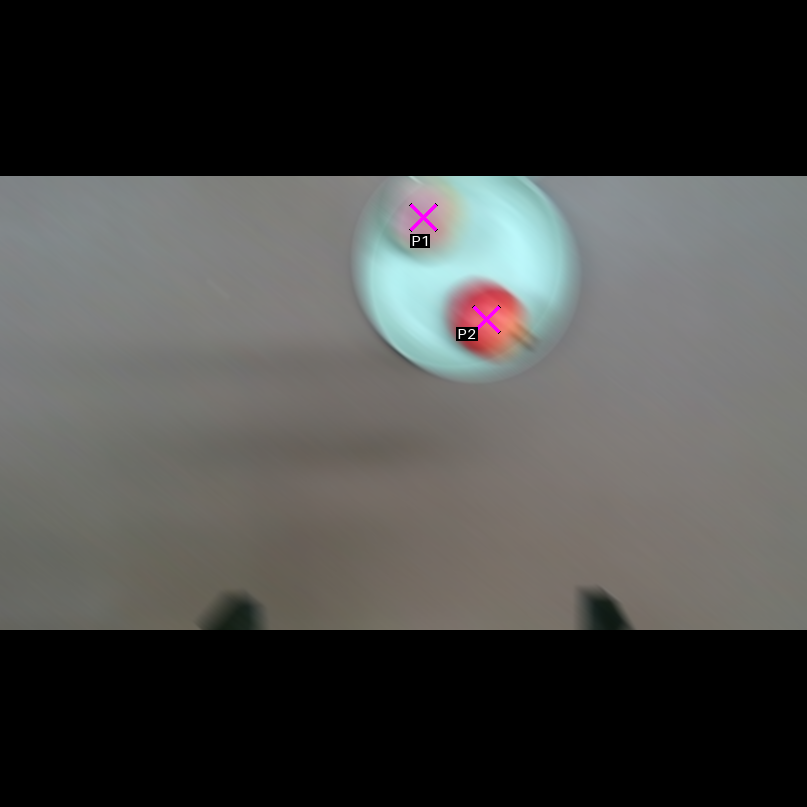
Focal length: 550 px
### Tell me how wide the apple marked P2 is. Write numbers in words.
seven centimetres

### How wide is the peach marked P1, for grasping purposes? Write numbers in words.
six centimetres

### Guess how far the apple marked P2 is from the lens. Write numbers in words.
fifty-five centimetres

